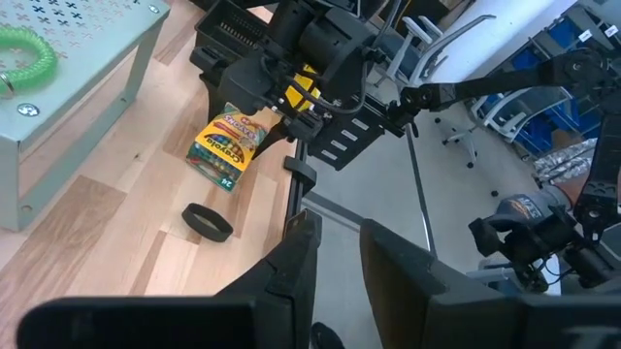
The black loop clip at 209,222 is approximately 2.9 centimetres in width.
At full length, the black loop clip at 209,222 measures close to 5.6 centimetres.
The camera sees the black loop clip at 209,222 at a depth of 35.9 centimetres.
